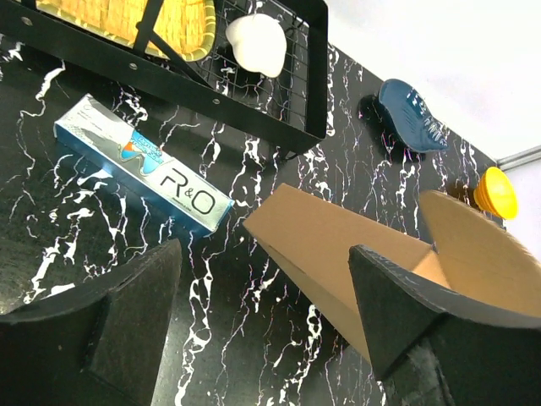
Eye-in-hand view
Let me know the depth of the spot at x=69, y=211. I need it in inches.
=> 12.9 inches
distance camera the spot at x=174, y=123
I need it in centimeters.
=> 41.7 centimeters
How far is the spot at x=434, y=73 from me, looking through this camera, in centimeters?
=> 70.5 centimeters
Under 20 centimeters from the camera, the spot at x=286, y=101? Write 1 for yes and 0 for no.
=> 0
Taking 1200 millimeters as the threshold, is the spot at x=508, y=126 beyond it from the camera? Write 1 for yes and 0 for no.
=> 0
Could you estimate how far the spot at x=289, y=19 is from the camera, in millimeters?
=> 592 millimeters
